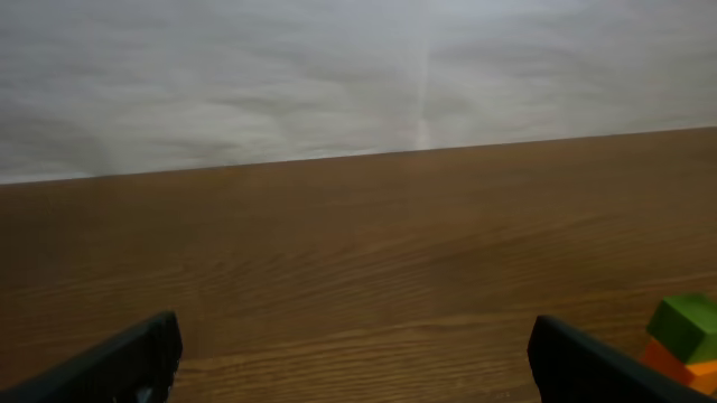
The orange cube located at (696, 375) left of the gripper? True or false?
False

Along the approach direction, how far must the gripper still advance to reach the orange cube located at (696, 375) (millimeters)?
~76 millimetres

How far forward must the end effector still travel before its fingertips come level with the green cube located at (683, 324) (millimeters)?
~91 millimetres

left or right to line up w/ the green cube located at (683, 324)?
Right

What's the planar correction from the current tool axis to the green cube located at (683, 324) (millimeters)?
Right by 191 millimetres, down by 82 millimetres

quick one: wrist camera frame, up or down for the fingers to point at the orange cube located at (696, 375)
Down

